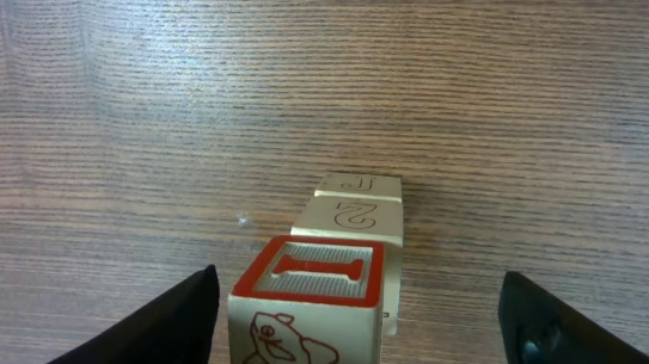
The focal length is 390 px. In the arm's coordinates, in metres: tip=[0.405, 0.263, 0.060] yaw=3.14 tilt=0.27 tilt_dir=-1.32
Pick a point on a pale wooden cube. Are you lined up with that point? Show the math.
Pale wooden cube: pixel (305, 297)
Going straight down, the gripper lands at: (357, 290)
Gap right in the image ~ -0.009 m
Gap up in the image ~ 0.009 m
Image right, in the arm's axes = (cos(yaw), sin(yaw)) = (cos(3.14), sin(3.14)) = (-1.000, 0.002)
Image up, in the arm's axes = (-sin(yaw), cos(yaw)) = (-0.002, -1.000)
Move = gap right * image right + gap up * image up = -0.009 * (-1.000, 0.002) + 0.009 * (-0.002, -1.000) = (0.009, -0.009) m
Target = tip + move = (0.405, 0.263) + (0.009, -0.009) = (0.414, 0.254) m
Length of the move = sqrt(0.009**2 + (-0.009)**2) = 0.013 m
Lined up (within 0.02 m)? 0.013 < 0.02, so yes
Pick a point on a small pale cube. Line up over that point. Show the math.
Small pale cube: pixel (336, 216)
Going straight down, the gripper lands at: (357, 290)
Gap right in the image ~ -0.008 m
Gap up in the image ~ 0.012 m
Image right, in the arm's axes = (cos(yaw), sin(yaw)) = (cos(3.14), sin(3.14)) = (-1.000, 0.002)
Image up, in the arm's axes = (-sin(yaw), cos(yaw)) = (-0.002, -1.000)
Move = gap right * image right + gap up * image up = -0.008 * (-1.000, 0.002) + 0.012 * (-0.002, -1.000) = (0.008, -0.012) m
Target = tip + move = (0.405, 0.263) + (0.008, -0.012) = (0.413, 0.251) m
Length of the move = sqrt(0.008**2 + (-0.012)**2) = 0.014 m
Lined up to begin with (within 0.02 m)? 0.014 < 0.02, so yes
